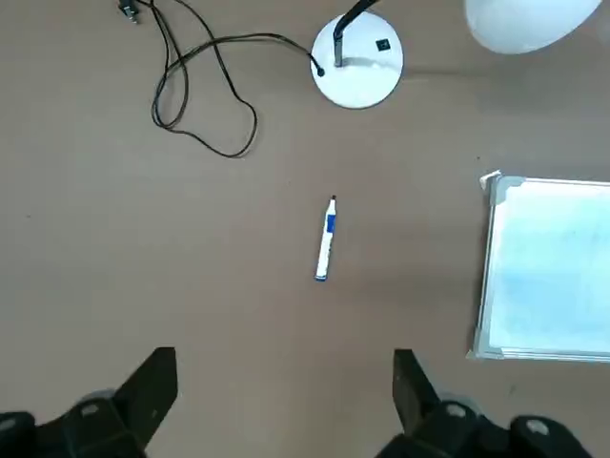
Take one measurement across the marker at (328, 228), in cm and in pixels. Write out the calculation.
Real size ~ 13.9 cm
Edges: (320, 281), (334, 195)
Size in the image = sqrt((334 - 320)**2 + (281 - 195)**2) = 87 px
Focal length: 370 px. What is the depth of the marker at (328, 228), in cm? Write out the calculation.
Depth = focal length * real size / size in the image = 370 * 13.9 / 87 = 59.1 cm
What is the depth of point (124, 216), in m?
0.59
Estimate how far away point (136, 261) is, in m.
0.60
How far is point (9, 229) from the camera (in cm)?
59.2
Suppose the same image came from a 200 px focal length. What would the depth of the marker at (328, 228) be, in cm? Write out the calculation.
Depth = focal length * real size / size in the image = 200 * 13.9 / 87 = 32.0 cm
